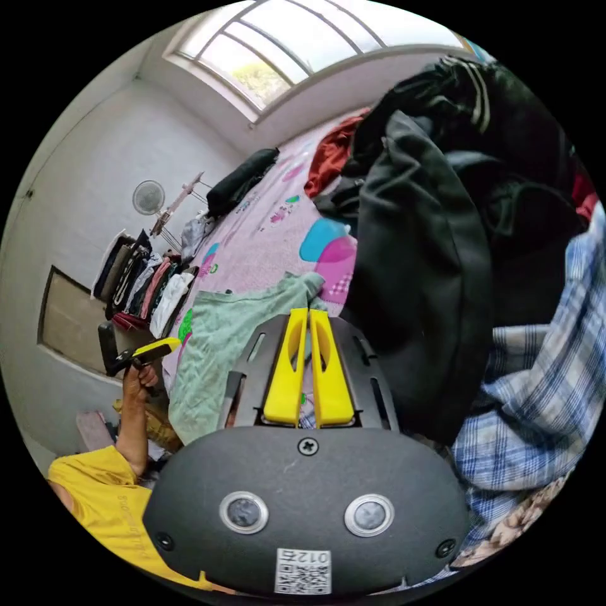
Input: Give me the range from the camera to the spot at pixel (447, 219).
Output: 17.5 centimeters
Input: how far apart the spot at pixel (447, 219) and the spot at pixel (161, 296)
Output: 176.4 centimeters
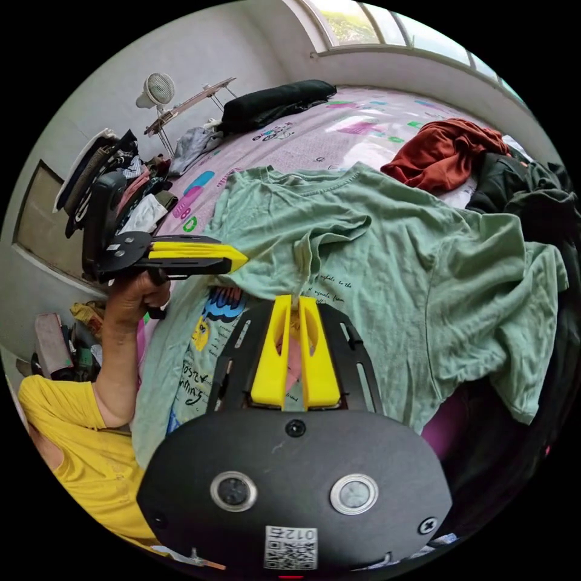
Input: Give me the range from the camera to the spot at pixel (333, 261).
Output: 28.1 centimeters
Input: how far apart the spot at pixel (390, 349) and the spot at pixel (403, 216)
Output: 23.5 centimeters
